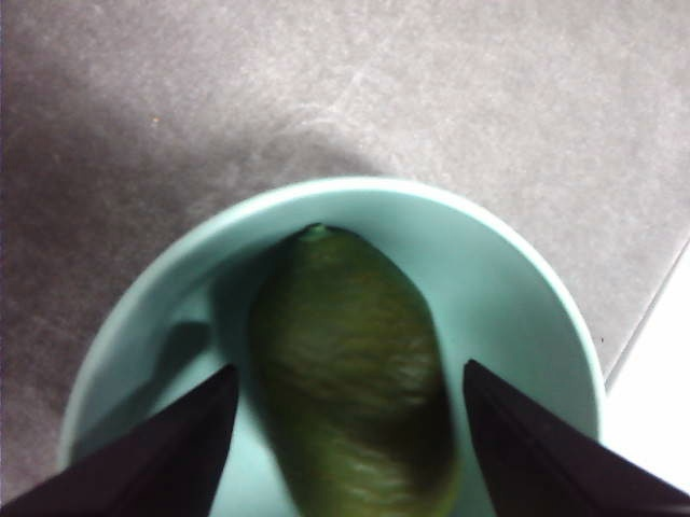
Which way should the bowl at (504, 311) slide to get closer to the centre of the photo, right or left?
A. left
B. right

A

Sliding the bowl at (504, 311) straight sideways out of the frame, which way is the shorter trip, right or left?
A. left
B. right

B

